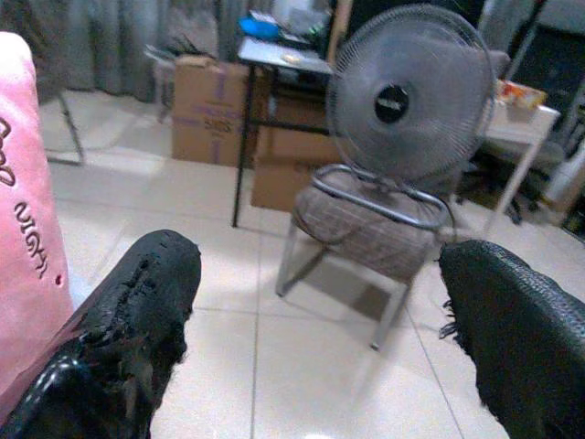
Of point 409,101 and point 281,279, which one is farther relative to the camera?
point 281,279

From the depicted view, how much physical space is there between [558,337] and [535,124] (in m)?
1.642

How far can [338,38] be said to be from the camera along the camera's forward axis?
1.361 m

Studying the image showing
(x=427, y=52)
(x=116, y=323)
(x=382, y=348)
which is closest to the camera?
(x=116, y=323)

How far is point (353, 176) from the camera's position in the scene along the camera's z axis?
48.89 inches

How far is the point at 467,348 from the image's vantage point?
9.1 centimetres

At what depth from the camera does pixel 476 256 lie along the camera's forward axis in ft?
0.284

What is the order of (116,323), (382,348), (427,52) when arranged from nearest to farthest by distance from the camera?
(116,323) → (427,52) → (382,348)

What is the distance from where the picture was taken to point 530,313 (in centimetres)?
6.9

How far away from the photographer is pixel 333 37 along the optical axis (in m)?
1.427

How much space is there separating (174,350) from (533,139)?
5.538 ft

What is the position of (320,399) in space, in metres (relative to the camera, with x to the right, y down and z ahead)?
(0.070, 0.477, 0.979)

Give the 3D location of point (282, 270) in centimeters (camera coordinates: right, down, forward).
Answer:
(-3.5, 17.5, 122.3)

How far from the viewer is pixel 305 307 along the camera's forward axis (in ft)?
4.125

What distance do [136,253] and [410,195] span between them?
3.895 ft

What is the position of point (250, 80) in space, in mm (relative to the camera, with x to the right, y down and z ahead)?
(-150, -476, 1314)

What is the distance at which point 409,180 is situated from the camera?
1076 millimetres

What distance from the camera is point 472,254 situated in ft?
0.289

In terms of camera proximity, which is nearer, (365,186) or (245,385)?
(245,385)

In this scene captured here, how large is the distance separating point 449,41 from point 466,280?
39.50 inches

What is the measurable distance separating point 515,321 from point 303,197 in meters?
1.011

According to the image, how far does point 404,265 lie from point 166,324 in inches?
37.31

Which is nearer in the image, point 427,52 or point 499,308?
point 499,308
